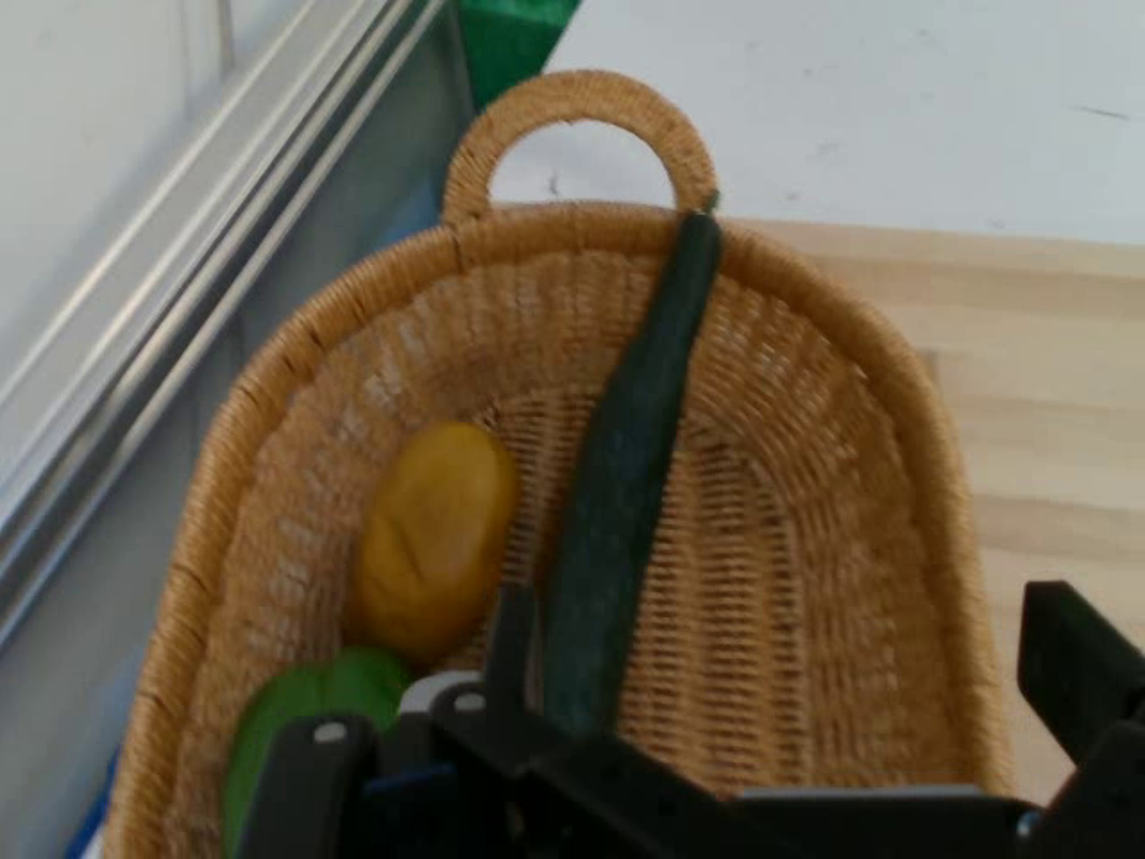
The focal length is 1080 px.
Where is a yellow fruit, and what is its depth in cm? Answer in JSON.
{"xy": [426, 562], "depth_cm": 37.2}
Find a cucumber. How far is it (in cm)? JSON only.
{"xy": [630, 437], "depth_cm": 37.6}
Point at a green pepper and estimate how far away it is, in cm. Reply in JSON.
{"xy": [364, 680], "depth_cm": 34.7}
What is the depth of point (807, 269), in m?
0.409
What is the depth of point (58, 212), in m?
0.581
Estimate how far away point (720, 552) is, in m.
0.421
